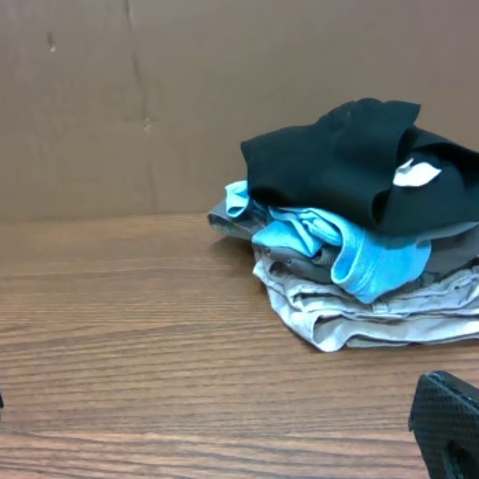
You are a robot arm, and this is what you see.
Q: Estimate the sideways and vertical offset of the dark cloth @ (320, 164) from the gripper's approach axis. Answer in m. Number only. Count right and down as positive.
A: (+0.097, +0.036)
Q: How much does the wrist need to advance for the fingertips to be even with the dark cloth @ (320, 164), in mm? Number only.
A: 299
